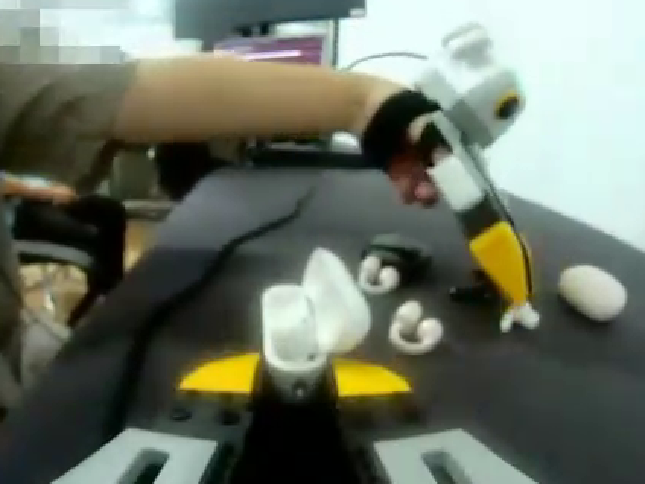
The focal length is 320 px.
Estimate how far from the lens the open white charging case at [306, 318] is. Answer: 12.1 cm.
Compute the depth of the spot at pixel [139, 394] in camera coordinates. Answer: Roughly 10.6 cm from the viewpoint.
Which one is more distant from the lens: the spot at pixel [119, 311] or the spot at pixel [198, 289]? Answer: The spot at pixel [198, 289] is deeper.
Estimate, in the real 3D scene, the distance from the open white charging case at [306, 318] to the black case at [400, 256]. Answer: I get 12.8 cm.
